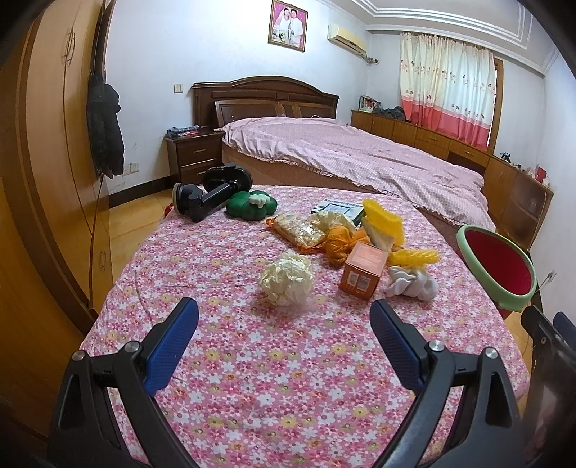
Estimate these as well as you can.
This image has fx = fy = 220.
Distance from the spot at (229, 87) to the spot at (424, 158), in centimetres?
I'd say 191.5 centimetres.
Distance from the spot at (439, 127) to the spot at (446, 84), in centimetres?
I'd say 74.6 centimetres.
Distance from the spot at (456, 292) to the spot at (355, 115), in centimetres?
I'd say 365.2 centimetres.
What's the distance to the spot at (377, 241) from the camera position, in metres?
0.319 metres, roughly.
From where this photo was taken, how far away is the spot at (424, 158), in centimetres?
154.3 centimetres from the camera.
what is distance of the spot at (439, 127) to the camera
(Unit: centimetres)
It's 240.1 centimetres away.
